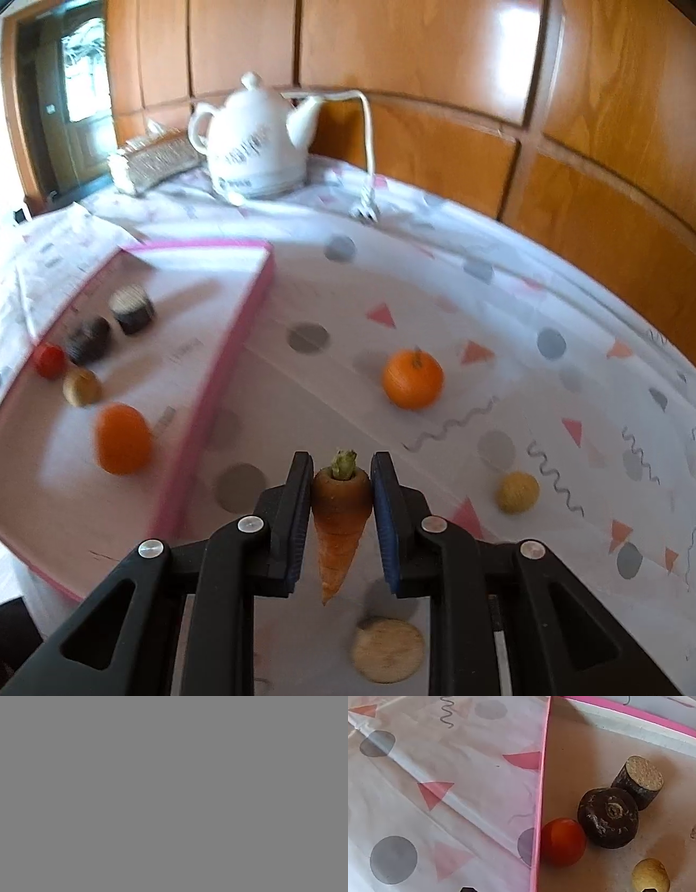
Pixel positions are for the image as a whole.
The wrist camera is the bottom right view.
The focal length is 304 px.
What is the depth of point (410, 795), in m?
0.185
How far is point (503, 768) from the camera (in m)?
0.223
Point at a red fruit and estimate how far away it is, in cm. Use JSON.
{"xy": [563, 842], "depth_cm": 16.9}
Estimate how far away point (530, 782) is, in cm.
22.2
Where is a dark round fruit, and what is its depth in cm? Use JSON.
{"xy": [608, 817], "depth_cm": 19.1}
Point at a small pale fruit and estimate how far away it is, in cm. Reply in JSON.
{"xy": [651, 876], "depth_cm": 17.6}
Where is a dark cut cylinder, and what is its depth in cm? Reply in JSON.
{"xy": [638, 783], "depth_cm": 21.3}
